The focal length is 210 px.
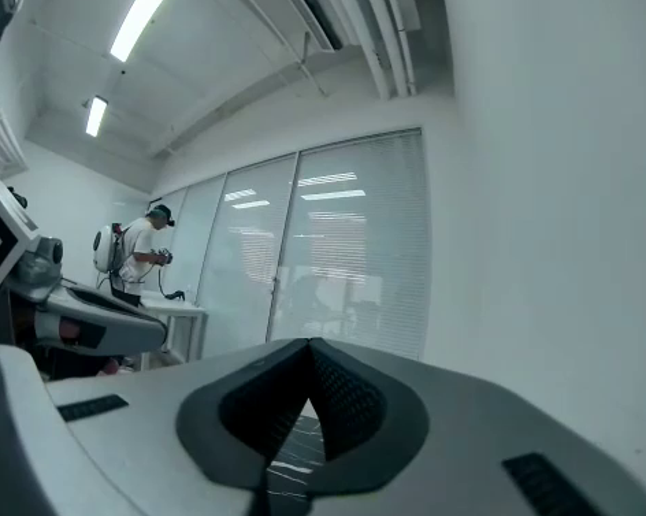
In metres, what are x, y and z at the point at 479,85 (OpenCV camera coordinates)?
(0.708, -0.737, 0.605)

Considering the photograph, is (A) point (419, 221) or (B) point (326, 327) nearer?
(A) point (419, 221)

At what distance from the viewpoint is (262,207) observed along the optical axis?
73.17 inches

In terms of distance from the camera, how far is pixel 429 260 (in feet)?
3.682

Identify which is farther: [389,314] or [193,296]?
[193,296]

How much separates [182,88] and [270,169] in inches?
79.58

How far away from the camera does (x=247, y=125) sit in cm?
228.3

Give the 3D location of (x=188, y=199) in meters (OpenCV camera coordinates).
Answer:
(-2.027, -0.857, 2.673)

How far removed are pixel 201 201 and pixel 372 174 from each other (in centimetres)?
224.1

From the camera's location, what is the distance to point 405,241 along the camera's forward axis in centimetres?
120.4

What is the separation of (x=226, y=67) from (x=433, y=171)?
103.67 inches

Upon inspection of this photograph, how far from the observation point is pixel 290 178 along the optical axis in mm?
1756

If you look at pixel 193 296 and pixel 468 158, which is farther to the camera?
pixel 193 296

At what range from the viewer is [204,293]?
2045 mm

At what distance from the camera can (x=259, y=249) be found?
1.766 metres

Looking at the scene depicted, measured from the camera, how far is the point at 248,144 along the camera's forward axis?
2160 mm

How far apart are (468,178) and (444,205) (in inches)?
9.40
